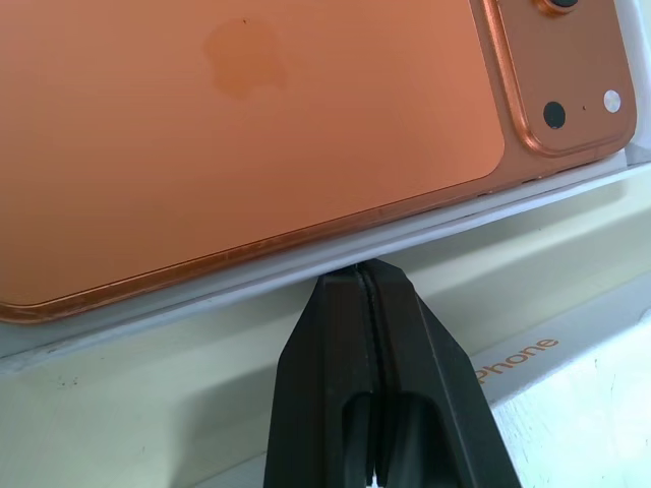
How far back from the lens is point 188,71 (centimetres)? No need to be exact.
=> Roughly 8 cm from the viewpoint.
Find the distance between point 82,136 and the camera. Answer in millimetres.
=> Somewhere near 74 mm.
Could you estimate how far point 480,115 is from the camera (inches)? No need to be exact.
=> About 4 in from the camera.
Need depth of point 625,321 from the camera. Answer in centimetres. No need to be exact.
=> 12 cm from the camera.
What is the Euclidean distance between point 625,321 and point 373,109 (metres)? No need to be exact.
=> Just about 0.10 m.
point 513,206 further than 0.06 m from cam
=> yes
